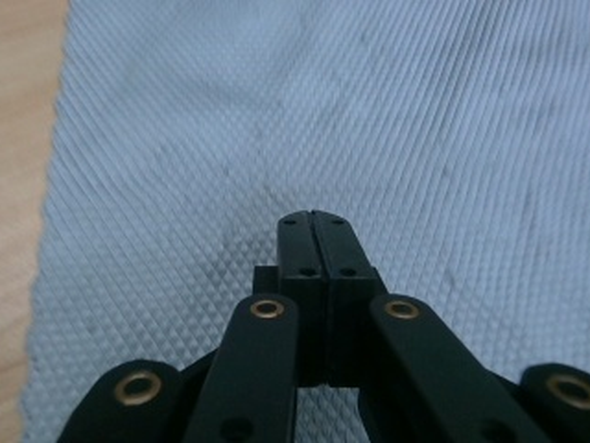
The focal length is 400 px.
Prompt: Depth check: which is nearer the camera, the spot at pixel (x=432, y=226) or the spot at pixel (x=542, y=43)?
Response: spot at pixel (x=432, y=226)

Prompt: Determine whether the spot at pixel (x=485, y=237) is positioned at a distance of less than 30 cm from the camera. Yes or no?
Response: Yes.

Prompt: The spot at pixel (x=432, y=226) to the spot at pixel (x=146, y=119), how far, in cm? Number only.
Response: 10.6

